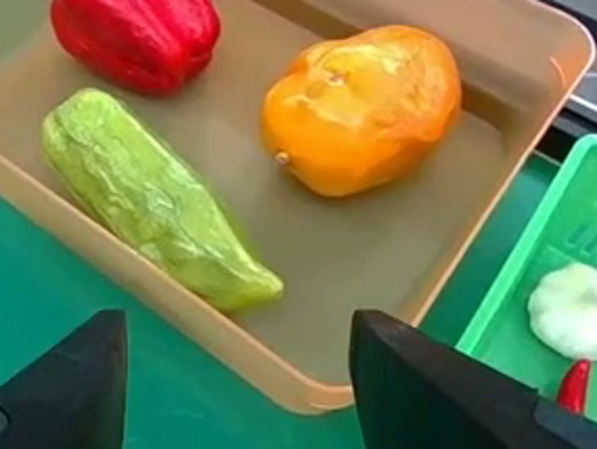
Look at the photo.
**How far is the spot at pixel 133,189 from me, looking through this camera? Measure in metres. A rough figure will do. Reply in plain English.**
0.25 m from the camera.

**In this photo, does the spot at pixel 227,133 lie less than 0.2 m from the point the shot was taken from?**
no

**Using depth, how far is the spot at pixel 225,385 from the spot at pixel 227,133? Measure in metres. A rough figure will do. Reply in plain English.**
Estimated: 0.12 m.

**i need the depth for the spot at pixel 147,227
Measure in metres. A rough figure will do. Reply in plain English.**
Somewhere near 0.25 m.

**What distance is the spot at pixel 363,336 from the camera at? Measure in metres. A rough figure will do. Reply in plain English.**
0.11 m or so.

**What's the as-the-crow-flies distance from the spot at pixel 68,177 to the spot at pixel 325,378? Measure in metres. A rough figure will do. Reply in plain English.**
roughly 0.13 m

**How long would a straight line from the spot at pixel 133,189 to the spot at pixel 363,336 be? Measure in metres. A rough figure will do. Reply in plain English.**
roughly 0.16 m

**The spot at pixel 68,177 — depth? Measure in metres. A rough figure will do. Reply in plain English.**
The spot at pixel 68,177 sits about 0.27 m away.

